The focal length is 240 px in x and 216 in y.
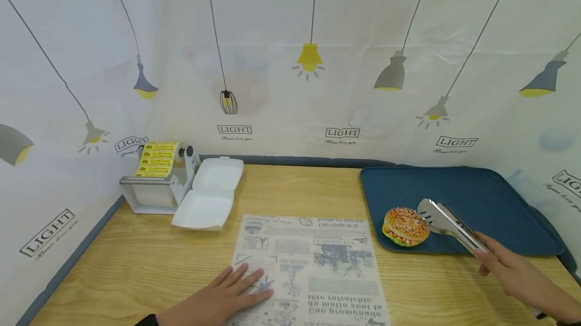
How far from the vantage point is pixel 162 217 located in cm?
57.6

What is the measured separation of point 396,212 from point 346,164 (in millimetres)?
246

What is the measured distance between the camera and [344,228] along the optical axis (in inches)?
21.50

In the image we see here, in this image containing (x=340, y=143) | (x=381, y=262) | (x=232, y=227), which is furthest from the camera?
(x=340, y=143)

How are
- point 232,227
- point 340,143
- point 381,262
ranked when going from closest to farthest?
point 381,262, point 232,227, point 340,143

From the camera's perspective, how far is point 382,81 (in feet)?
1.747

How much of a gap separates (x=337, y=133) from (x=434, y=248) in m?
0.365

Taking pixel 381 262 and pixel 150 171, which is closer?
pixel 381 262

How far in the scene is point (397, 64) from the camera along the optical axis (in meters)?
0.503

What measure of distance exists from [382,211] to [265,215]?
0.933 feet

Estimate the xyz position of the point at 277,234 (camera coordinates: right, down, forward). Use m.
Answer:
(-0.030, 0.180, 0.536)

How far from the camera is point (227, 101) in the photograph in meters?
0.575

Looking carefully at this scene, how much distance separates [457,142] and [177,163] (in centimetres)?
71.0

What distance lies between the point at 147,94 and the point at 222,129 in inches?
7.48

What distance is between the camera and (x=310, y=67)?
50.6cm

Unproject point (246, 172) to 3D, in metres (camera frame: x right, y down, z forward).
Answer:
(-0.129, 0.032, 0.685)

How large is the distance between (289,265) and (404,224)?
9.85 inches

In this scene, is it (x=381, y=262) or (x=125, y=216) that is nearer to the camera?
(x=381, y=262)

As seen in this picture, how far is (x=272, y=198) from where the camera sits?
60.8cm

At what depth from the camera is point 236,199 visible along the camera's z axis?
1.990 ft

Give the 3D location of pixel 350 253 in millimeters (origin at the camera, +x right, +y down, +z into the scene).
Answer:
(126, 212, 501)

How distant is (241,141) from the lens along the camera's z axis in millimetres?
673

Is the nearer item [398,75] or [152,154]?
[398,75]
